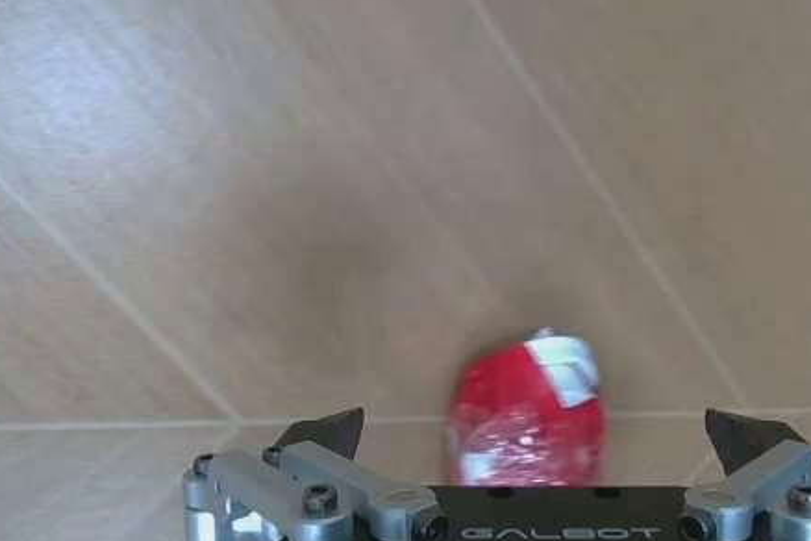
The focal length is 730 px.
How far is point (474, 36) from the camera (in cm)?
24.5
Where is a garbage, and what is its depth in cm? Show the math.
Position in the image: (526, 412)
Opposite edges: (449, 408), (602, 408)
Span in the image = 602 - 449 = 153 px
True span ~ 5.2 cm
Distance = focal length * true span / span in the image = 730 * 5.2 / 153 = 24.8 cm
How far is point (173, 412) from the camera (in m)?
0.219
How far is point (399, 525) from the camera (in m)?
0.121
